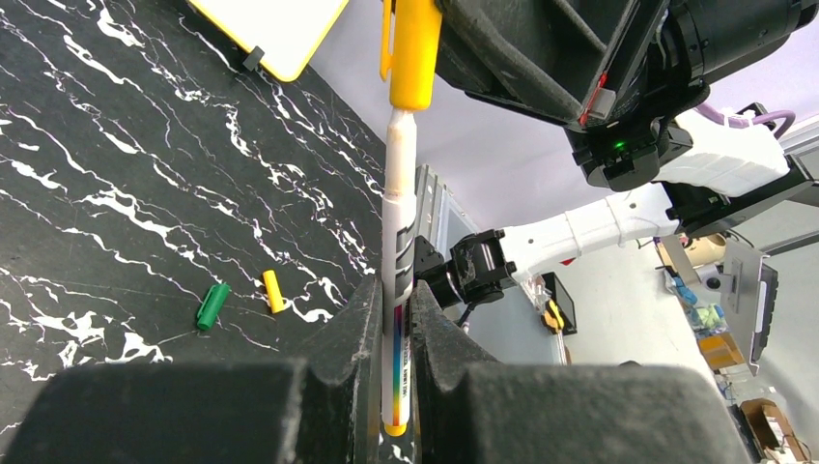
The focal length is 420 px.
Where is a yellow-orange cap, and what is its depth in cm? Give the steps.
Position in the image: (274, 291)
Edges: (267, 270), (278, 311)
Span in pixels = √((278 - 267)² + (311 - 270)²) = 42 px
Real span ≈ 4.1 cm
Depth = focal length × real span / span in pixels = 420 × 4.1 / 42 = 41.0 cm
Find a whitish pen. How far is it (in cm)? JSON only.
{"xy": [398, 193], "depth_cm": 11.6}
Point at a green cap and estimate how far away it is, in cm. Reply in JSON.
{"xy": [212, 305], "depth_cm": 34.6}
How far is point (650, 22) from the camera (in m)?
0.150
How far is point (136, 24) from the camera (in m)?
0.416
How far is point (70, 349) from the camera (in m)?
0.268
